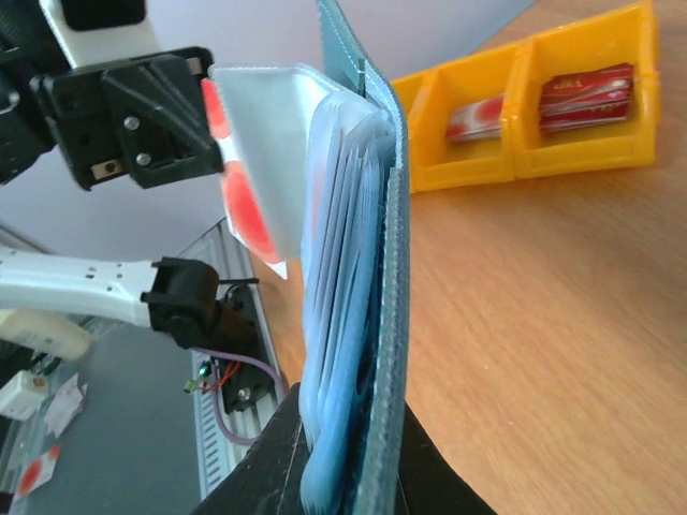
Find the real distance, not the image one, between the spot at (642, 460) and the spot at (485, 393). I need it in mm. Format: JSON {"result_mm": 115}
Tell which is farther away: the spot at (112, 40) or the spot at (560, 313). Format: JSON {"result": "spot at (560, 313)"}
Quick one: depth of the spot at (199, 185) in mm? Format: JSON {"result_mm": 769}
Guess how far the spot at (199, 111) is from the lens. I need it in mm. Format: JSON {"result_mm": 210}
